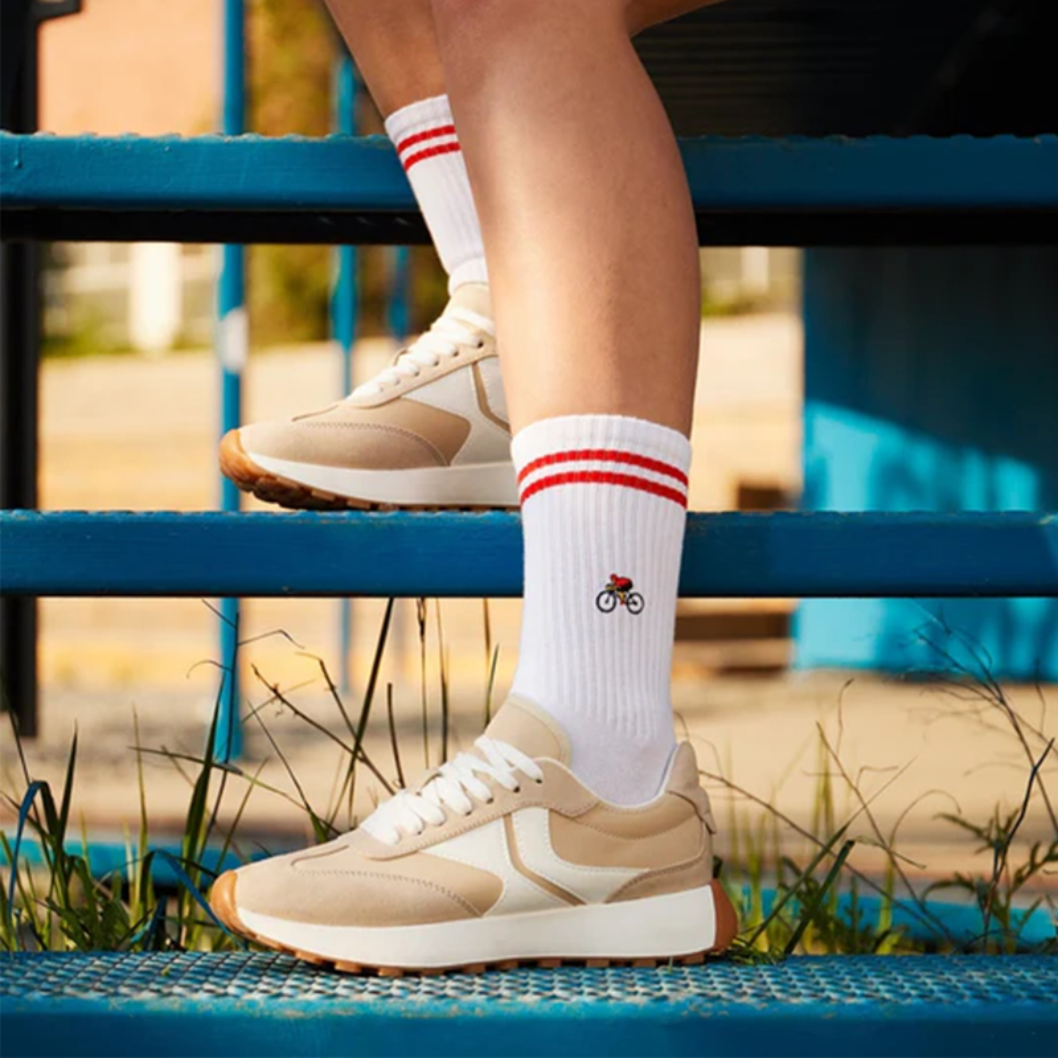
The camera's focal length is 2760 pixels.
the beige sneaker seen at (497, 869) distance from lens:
1.47 m
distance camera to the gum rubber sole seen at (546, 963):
1.48 m
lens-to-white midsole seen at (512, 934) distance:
1.47 m
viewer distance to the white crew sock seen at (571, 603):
1.49 m
